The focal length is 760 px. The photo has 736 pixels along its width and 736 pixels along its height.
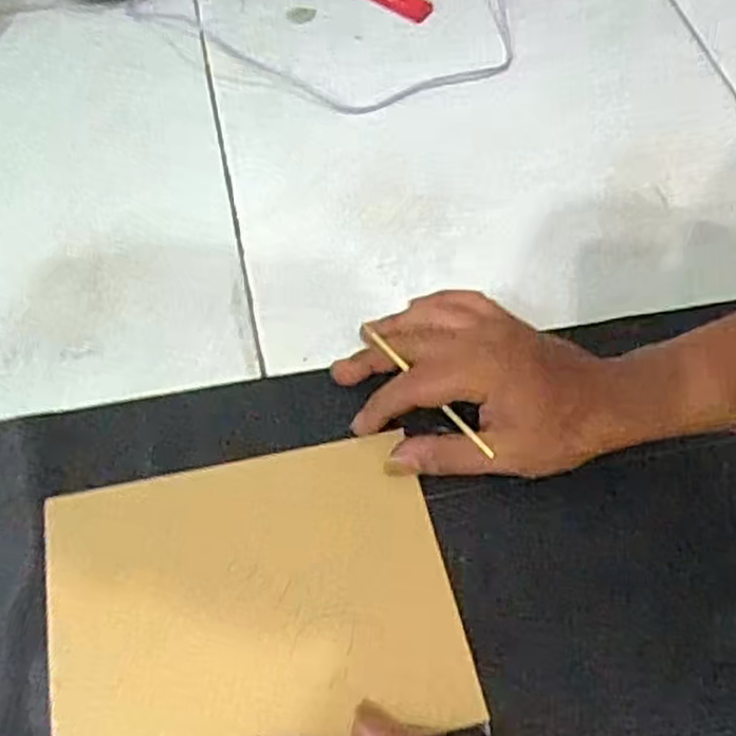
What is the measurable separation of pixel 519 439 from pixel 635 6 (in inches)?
17.51

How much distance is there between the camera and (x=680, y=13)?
65.4 cm

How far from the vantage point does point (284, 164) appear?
1.718 ft

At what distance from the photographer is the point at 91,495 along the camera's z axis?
15.62 inches

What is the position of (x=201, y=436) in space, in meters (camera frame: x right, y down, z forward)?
(-0.098, 0.040, 0.444)

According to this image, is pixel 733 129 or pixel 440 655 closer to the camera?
pixel 440 655

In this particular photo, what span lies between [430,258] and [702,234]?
190 millimetres

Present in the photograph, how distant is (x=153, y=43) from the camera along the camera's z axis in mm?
561

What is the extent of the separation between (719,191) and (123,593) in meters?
0.474

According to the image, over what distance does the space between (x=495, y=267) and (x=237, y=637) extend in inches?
10.74

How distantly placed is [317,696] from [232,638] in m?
0.051

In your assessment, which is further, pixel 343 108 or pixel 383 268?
pixel 343 108

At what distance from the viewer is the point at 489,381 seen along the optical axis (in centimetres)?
40.3

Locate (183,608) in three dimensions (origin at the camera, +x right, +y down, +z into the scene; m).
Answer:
(-0.094, 0.122, 0.387)

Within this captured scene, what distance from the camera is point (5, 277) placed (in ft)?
1.526

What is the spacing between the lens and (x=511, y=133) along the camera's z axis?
1.832ft

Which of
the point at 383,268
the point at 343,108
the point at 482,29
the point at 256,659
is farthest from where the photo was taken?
the point at 482,29

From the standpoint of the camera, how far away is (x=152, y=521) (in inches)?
15.74

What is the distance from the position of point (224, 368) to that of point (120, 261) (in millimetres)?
100

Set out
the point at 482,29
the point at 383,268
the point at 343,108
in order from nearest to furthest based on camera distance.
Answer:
the point at 383,268
the point at 343,108
the point at 482,29

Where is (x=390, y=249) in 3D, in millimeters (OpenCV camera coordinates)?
(15, -78, 499)

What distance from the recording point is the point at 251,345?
45.5cm

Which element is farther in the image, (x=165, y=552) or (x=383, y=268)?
(x=383, y=268)
